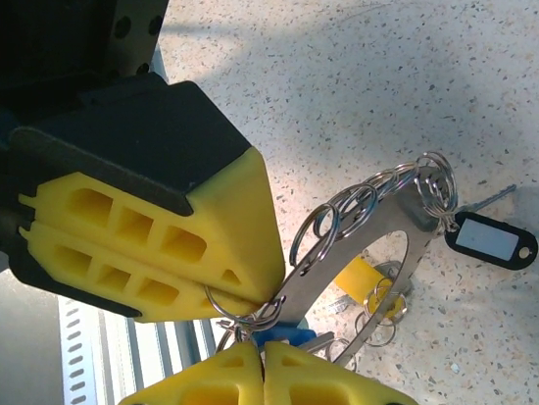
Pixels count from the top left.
1. Is the dark tag's width under 0.3 inches?
no
2. Quick one: depth of the dark tag? Round it. Tell me briefly.
About 8 inches.
